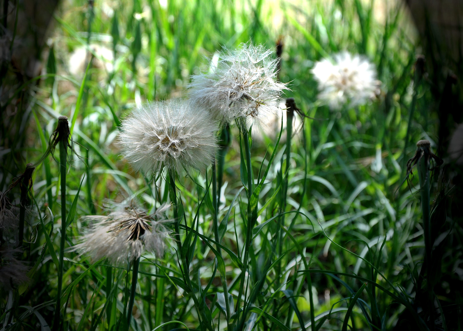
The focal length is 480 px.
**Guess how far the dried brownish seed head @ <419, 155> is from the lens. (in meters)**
approximately 0.415 m

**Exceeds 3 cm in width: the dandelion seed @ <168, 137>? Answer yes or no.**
yes

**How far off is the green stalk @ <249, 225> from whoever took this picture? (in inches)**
approximately 17.0 in

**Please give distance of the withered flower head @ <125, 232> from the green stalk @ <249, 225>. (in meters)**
approximately 0.109 m

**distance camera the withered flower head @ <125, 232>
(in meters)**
approximately 0.392 m

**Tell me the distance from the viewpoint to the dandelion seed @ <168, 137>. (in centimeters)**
approximately 41.9 cm

